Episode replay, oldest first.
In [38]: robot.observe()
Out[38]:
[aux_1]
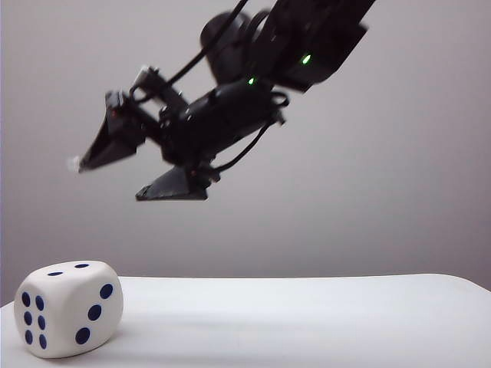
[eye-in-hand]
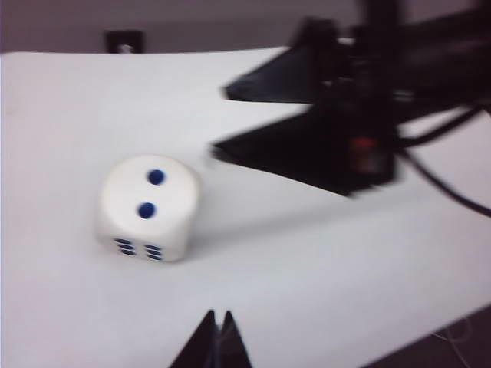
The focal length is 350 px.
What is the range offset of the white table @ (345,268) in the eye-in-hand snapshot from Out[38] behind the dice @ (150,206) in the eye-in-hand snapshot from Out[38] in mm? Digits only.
107
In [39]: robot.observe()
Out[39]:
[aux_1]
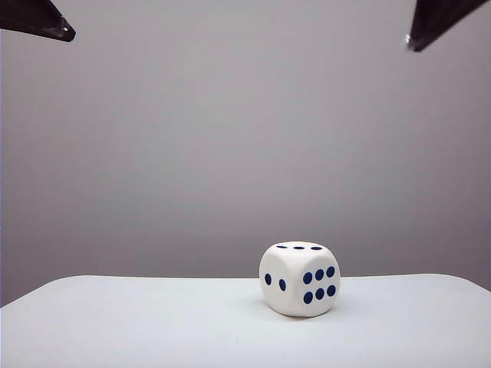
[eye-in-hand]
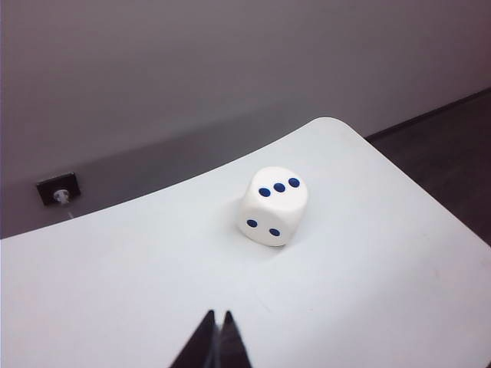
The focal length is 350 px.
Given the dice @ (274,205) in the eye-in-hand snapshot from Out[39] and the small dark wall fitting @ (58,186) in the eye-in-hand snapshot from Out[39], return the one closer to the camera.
dice
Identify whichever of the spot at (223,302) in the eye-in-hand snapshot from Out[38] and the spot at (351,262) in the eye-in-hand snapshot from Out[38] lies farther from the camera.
spot at (351,262) in the eye-in-hand snapshot from Out[38]
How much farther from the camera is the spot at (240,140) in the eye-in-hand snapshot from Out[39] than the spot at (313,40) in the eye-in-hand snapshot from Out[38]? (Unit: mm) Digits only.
901
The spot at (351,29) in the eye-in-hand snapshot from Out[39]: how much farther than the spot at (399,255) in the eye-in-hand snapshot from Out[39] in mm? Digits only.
556
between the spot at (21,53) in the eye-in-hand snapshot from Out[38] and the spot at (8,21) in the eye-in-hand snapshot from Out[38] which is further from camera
spot at (8,21) in the eye-in-hand snapshot from Out[38]
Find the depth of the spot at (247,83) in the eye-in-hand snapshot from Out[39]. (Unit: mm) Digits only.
987
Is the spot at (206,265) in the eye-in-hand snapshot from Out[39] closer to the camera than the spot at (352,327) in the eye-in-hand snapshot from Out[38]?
No.
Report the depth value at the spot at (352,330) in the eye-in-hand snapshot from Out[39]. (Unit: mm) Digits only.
434
